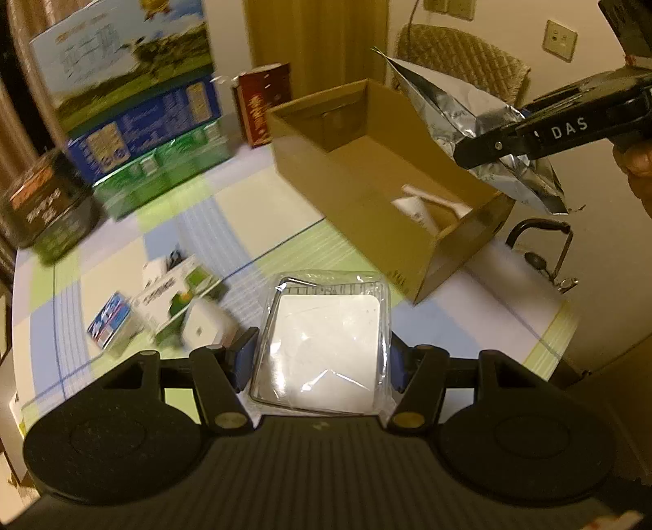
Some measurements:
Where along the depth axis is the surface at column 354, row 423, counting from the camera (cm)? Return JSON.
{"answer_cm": 5.9}

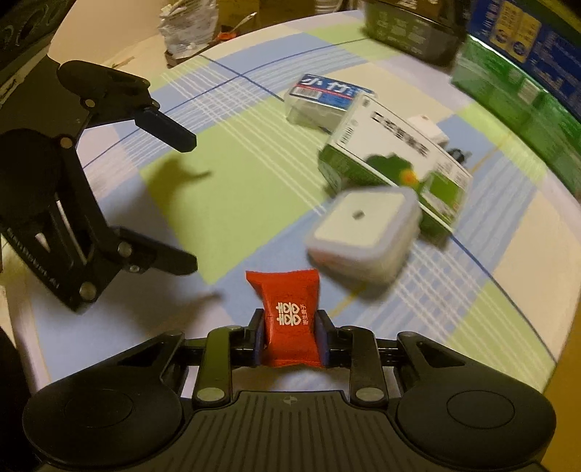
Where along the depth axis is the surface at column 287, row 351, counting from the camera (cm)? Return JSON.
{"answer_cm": 11.4}

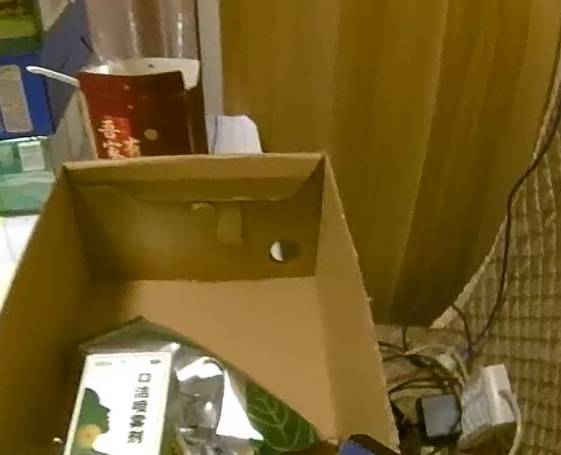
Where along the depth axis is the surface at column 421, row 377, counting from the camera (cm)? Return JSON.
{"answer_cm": 82.9}

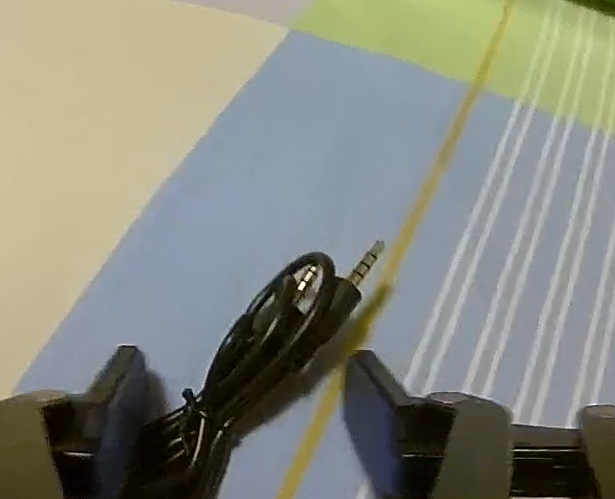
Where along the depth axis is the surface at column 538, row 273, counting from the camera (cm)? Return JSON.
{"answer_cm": 19.9}

